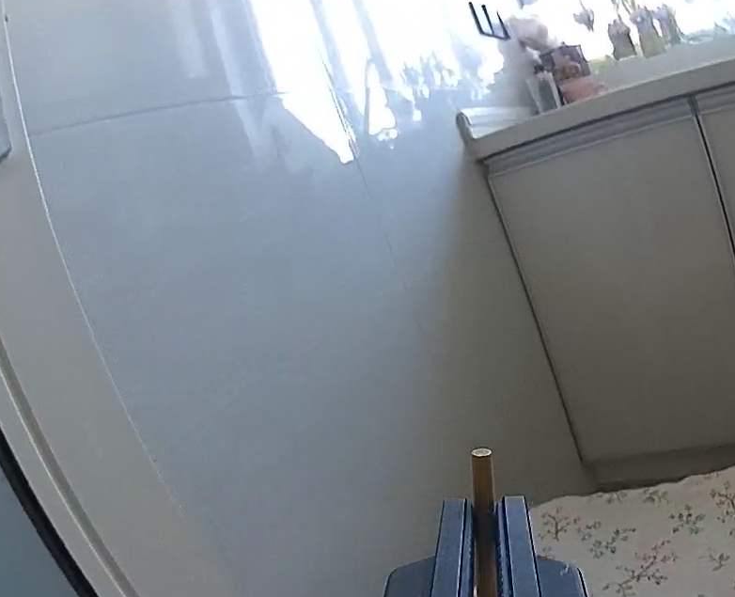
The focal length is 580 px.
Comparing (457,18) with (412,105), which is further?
(457,18)

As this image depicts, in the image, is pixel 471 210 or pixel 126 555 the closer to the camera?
pixel 126 555

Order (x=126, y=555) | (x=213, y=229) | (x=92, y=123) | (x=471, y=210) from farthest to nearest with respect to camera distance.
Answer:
(x=471, y=210) → (x=213, y=229) → (x=92, y=123) → (x=126, y=555)

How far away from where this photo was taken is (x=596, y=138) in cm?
90.7

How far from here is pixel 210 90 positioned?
59.3 cm

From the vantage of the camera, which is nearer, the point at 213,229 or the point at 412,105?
the point at 213,229

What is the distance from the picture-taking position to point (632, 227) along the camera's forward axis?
0.92m

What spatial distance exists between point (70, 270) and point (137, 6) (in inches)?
11.77

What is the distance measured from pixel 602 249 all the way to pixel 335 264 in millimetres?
528

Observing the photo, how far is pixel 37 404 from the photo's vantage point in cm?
28.1

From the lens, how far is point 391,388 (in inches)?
28.31

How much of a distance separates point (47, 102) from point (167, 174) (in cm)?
14.6

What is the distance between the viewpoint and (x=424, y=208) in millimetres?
870

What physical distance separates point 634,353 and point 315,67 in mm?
742

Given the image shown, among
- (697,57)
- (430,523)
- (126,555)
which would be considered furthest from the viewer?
(697,57)

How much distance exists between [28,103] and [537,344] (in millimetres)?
933

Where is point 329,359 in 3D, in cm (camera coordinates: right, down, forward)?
(-4.3, 6.8, 64.8)

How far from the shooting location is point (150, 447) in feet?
1.50

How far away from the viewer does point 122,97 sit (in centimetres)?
50.6

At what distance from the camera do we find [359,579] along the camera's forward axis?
593 millimetres

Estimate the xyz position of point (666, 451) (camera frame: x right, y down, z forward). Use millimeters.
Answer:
(586, 298, 999)

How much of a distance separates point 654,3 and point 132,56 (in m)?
1.32

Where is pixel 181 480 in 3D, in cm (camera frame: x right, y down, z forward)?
(-16.8, 15.3, 47.2)
